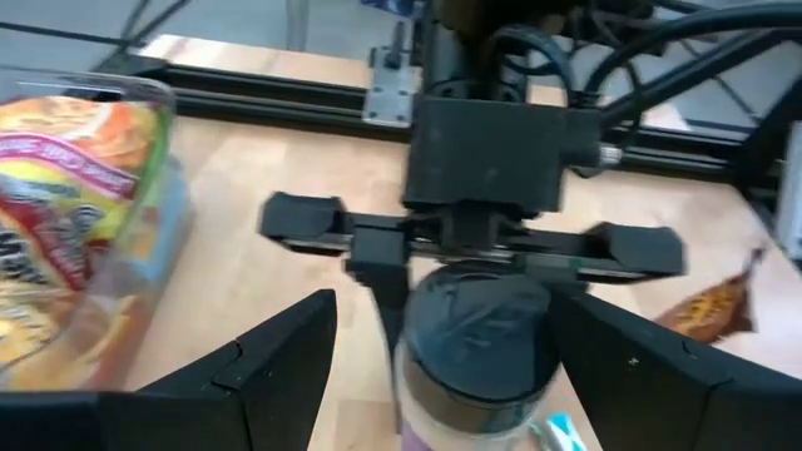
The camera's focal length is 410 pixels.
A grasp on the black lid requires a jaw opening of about 3.8 centimetres.
